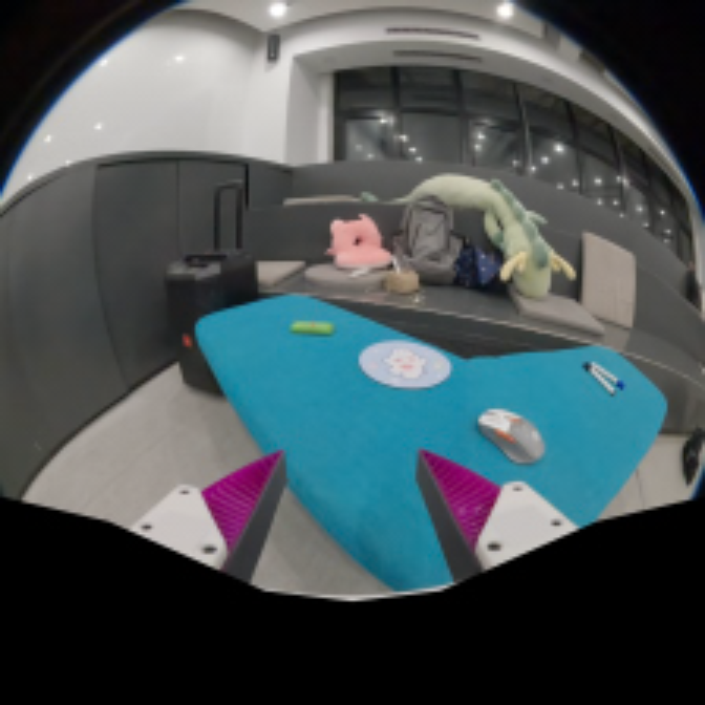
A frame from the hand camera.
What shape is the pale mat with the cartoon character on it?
Round and flat
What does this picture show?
A gripper with purple-lined fingers faces a blue surface with a few small items on it, with a suitcase and a bench holding plush toys and bags behind.
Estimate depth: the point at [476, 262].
Approximately 1.167 m.
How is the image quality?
The image is lit well enough to see the scene, but it is rather low in resolution and has strong fisheye distortion.
